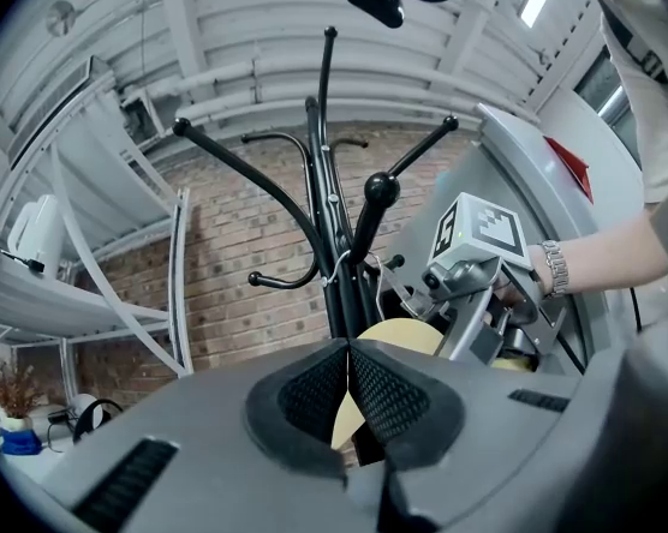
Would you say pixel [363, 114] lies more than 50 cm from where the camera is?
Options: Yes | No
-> Yes
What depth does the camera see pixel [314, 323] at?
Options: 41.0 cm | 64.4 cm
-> 64.4 cm
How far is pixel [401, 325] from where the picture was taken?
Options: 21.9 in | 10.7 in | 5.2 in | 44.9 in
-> 5.2 in
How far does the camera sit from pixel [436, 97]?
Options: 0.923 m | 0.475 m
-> 0.923 m
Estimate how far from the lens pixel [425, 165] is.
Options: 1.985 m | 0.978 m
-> 0.978 m
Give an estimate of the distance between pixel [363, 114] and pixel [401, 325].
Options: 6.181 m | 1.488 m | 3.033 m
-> 1.488 m
